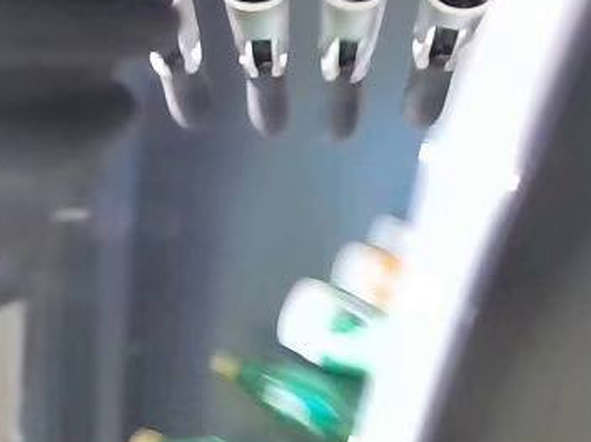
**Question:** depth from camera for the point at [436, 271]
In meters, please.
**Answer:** Approx. 0.251 meters

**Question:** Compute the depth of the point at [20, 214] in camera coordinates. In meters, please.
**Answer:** Approx. 0.070 meters

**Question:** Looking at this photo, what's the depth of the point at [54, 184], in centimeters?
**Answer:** Approx. 6.8 centimeters

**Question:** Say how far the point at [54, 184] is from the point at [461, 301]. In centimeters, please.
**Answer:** Approx. 22.6 centimeters

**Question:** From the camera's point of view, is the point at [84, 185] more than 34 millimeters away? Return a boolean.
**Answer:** True

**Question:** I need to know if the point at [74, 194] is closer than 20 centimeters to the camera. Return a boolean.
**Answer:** True

